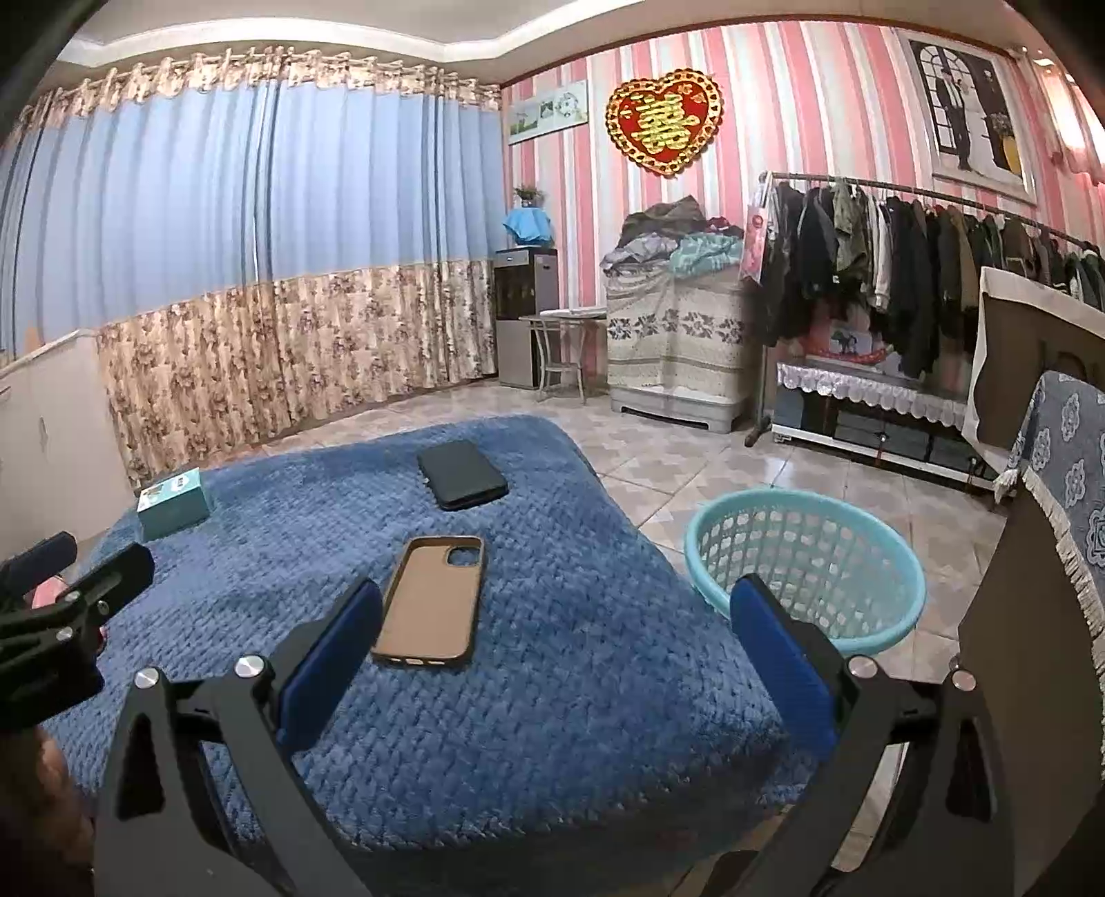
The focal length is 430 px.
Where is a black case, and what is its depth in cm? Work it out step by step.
Pixel: (460, 475)
Edge pixels: (426, 485), (491, 463)
Size in the image = √((491 - 426)² + (485 - 463)²) = 69 px
True size ≈ 8.5 cm
Distance from the camera = focal length × true size / size in the image = 430 × 8.5 / 69 = 53.0 cm
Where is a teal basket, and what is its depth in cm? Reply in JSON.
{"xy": [804, 552], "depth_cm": 44.5}
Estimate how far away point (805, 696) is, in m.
0.06
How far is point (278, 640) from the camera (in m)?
0.26
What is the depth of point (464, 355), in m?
3.13
